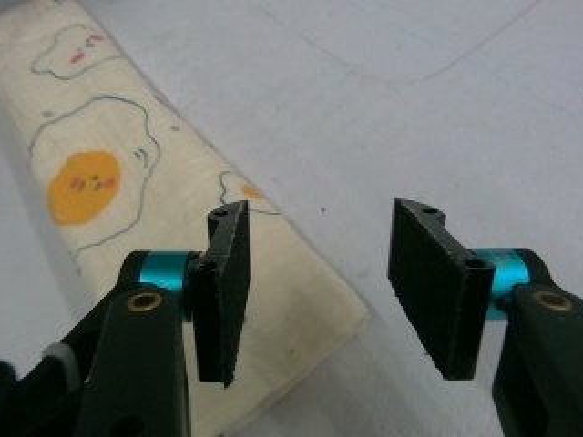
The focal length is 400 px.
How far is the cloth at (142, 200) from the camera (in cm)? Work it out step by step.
True size ≈ 7.4 cm
Edges: (71, 252), (213, 150)
Size in the image = √((213 − 71)² + (252 − 150)²) = 175 px
Depth = focal length × true size ÷ size in the image = 400 × 7.4 ÷ 175 = 16.9 cm
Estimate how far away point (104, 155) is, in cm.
18.6
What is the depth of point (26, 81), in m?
0.232
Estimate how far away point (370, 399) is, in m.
0.122
